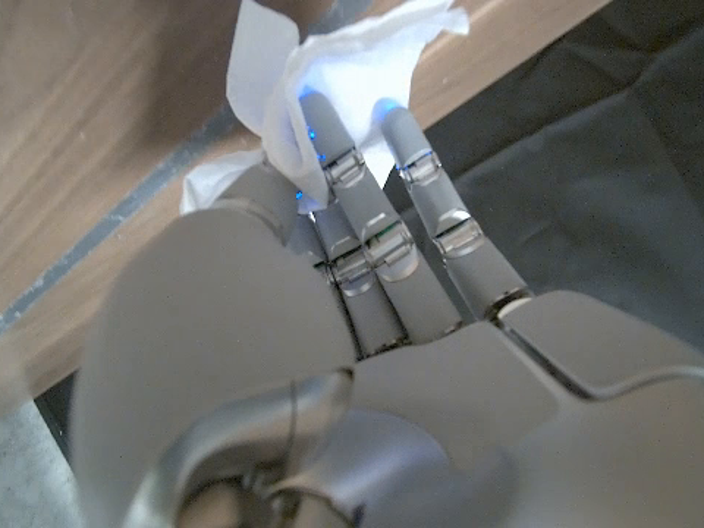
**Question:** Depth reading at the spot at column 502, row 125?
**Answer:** Measured from the camera, the spot at column 502, row 125 is 38.6 centimeters away.

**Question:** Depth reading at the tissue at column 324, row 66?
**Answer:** Measured from the camera, the tissue at column 324, row 66 is 11.4 centimeters away.

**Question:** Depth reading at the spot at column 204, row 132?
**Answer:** Measured from the camera, the spot at column 204, row 132 is 18.8 centimeters away.

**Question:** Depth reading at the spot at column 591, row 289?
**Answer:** Measured from the camera, the spot at column 591, row 289 is 37.0 centimeters away.

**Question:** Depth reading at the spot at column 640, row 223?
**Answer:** Measured from the camera, the spot at column 640, row 223 is 35.1 centimeters away.

